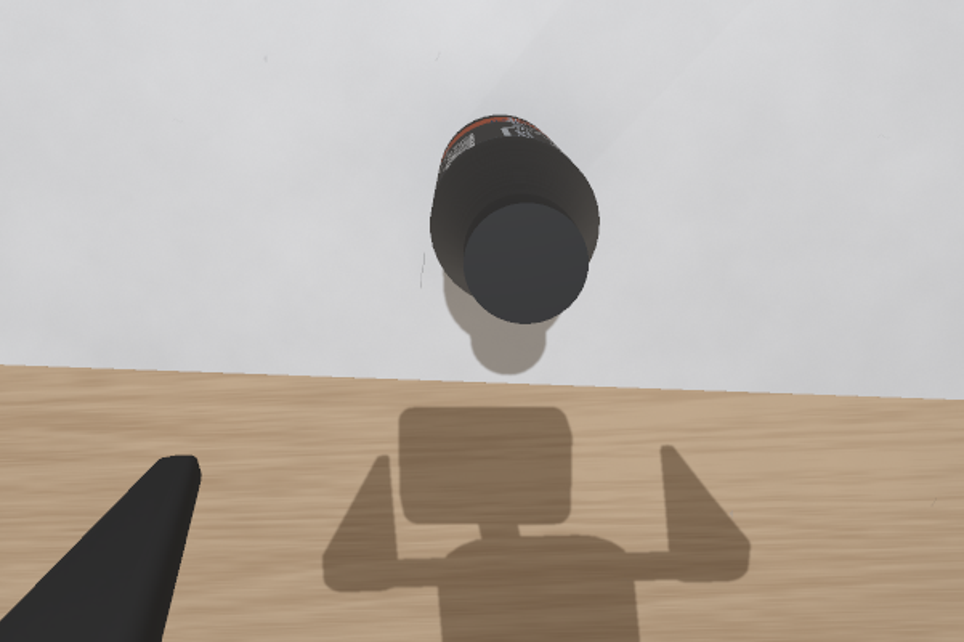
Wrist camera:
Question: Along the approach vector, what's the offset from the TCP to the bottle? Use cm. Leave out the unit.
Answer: 9.5

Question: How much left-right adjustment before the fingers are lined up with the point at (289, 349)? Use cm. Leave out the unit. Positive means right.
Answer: -8.0

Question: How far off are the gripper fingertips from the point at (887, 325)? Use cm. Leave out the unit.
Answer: 30.5

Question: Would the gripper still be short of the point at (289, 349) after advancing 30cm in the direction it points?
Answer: Nope.

